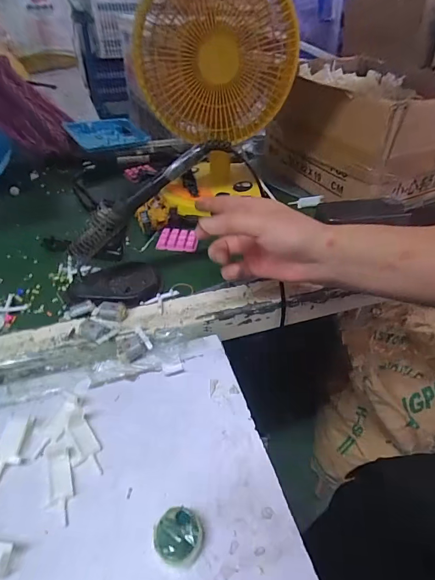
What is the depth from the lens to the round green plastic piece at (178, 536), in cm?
25.4
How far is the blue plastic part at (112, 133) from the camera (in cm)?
82.0
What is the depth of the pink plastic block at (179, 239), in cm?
53.6
